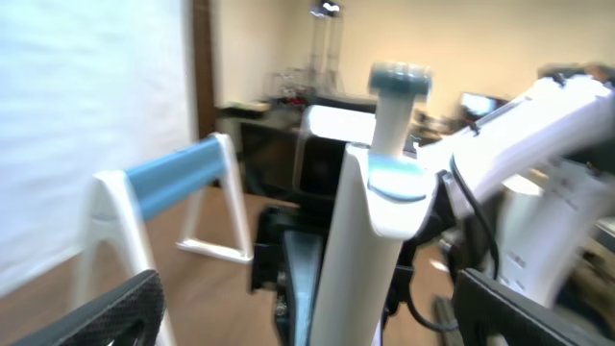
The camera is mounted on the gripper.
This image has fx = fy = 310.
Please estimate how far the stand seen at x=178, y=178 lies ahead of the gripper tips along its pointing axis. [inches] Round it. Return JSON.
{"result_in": 14}

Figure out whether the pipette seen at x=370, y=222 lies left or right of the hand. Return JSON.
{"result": "right"}

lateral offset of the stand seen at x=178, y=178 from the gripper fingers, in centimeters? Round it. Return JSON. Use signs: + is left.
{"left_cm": 22}

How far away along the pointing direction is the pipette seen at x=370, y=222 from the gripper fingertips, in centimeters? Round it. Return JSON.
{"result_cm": 2}

